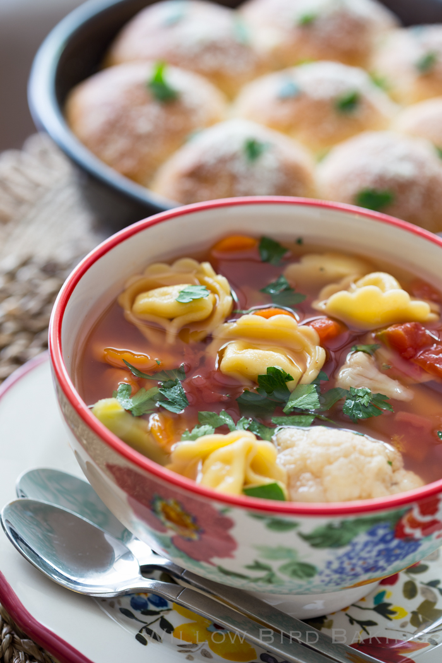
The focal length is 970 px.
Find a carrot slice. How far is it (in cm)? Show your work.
Location: (130, 358)
Endpoints: (103, 353), (161, 367)
Size in the image = √((161 - 103)² + (367 - 353)²) = 60 px
True size ≈ 1.8 cm
Distance = focal length · true size / size in the image = 970 · 1.8 / 60 = 29.1 cm
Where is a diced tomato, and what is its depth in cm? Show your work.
Location: (406, 338)
Endpoints: (377, 336), (433, 340)
Size in the image = √((433 - 377)² + (340 - 336)²) = 56 px
True size ≈ 1.7 cm
Distance = focal length · true size / size in the image = 970 · 1.7 / 56 = 29.4 cm
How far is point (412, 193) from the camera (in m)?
0.43
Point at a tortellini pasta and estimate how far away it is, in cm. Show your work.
Location: (229, 462)
Endpoints: (171, 456), (285, 470)
Size in the image = √((285 - 171)² + (470 - 456)²) = 115 px
True size ≈ 3.0 cm
Distance = focal length · true size / size in the image = 970 · 3.0 / 115 = 25.3 cm
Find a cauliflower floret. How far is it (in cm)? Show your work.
Location: (340, 465)
Endpoints: (278, 456), (422, 481)
Size in the image = √((422 - 278)² + (481 - 456)²) = 146 px
True size ≈ 3.8 cm
Distance = focal length · true size / size in the image = 970 · 3.8 / 146 = 25.2 cm
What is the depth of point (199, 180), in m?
0.44
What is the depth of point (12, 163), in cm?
49.1
